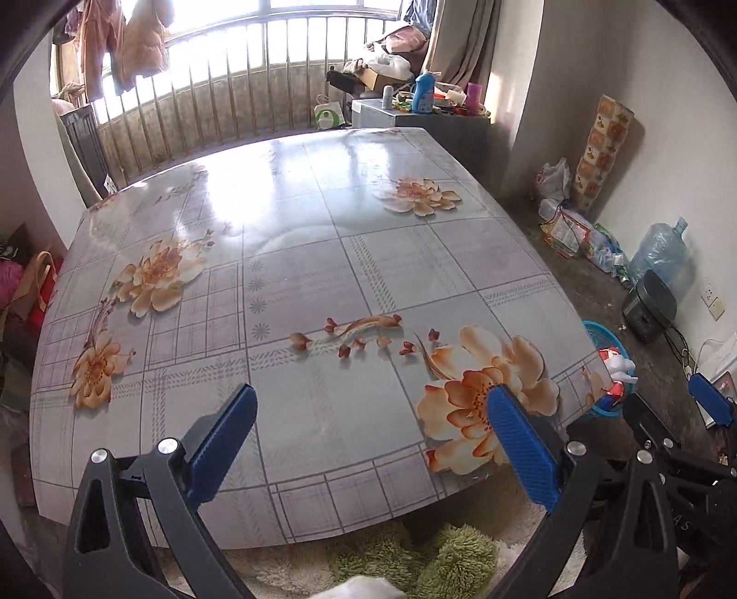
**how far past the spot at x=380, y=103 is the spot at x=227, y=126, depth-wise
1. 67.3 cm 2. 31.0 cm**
1.

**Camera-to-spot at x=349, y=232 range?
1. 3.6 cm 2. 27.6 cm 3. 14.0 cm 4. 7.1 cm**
2.

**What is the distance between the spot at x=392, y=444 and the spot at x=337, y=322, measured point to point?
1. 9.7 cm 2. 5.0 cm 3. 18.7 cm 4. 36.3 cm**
1.

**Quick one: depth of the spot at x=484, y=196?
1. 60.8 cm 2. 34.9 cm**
2.

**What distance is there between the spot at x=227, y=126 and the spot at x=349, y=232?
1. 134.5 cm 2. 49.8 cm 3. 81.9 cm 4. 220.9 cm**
4.

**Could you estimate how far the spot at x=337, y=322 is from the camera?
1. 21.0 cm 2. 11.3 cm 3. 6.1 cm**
1.

